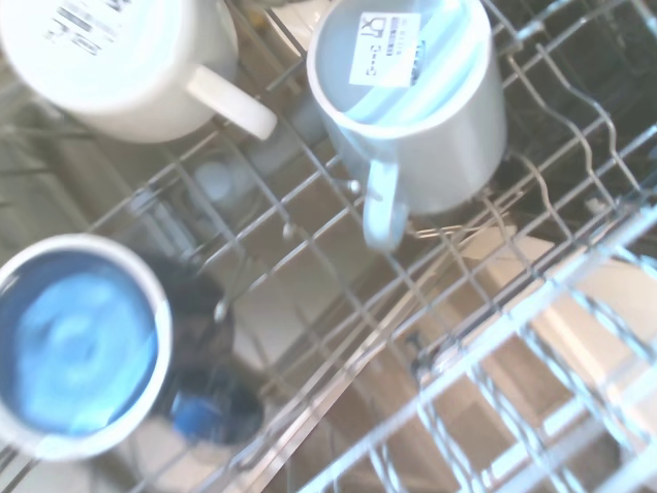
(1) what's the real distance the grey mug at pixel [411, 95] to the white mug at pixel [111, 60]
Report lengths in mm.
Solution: They're about 138 millimeters apart.
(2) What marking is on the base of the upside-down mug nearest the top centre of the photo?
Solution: It has a white rectangular sticker with dark printed symbols and lettering.
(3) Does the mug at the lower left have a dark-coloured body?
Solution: Yes, its body is dark, with a pale rim around its base.
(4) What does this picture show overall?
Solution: It shows three upside-down mugs, two pale and one dark, resting on a wire rack that looks like part of a dishwasher.
